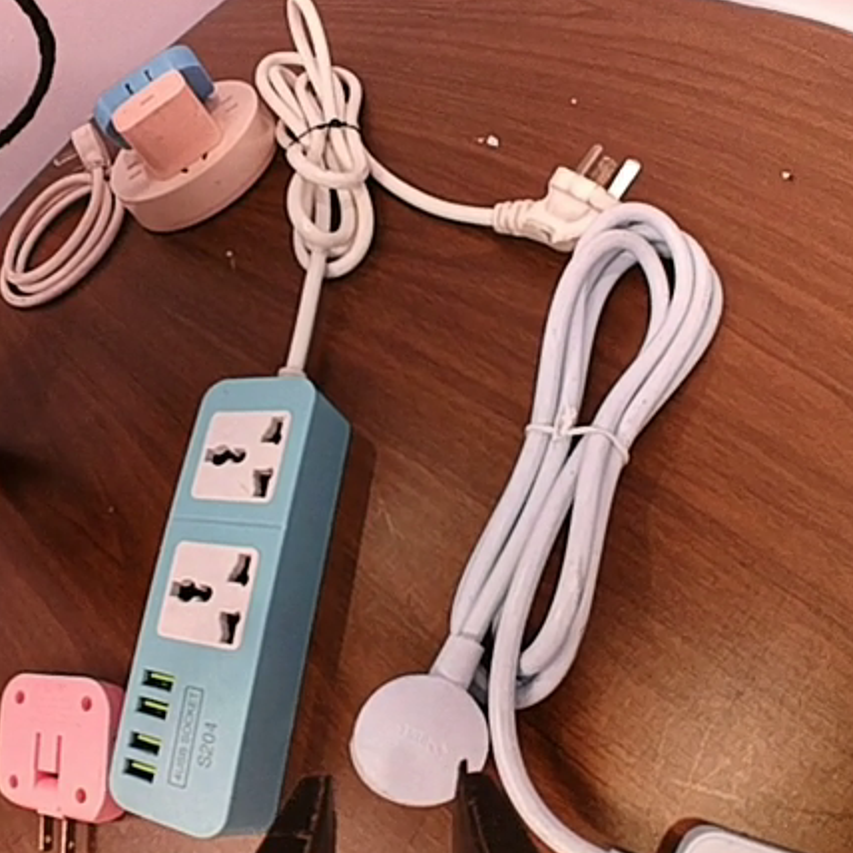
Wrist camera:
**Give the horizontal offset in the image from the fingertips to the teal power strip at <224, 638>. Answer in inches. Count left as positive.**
+2

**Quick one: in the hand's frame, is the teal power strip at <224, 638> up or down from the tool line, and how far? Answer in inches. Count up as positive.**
-2

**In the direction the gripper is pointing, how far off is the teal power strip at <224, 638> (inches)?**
4

